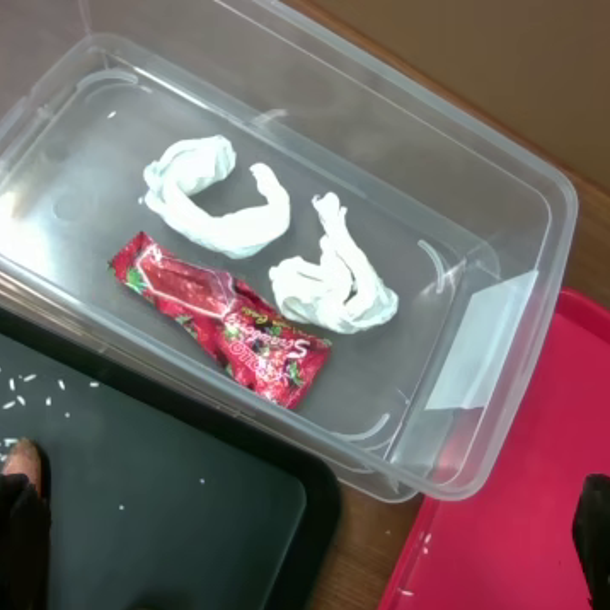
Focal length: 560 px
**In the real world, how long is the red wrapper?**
The true length of the red wrapper, not its pixel size, is 5.3 in.

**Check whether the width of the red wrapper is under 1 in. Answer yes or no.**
No.

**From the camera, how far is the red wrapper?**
The scene depth at the red wrapper is 12.7 in.

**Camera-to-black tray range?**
The range from the camera to the black tray is 12.1 in.

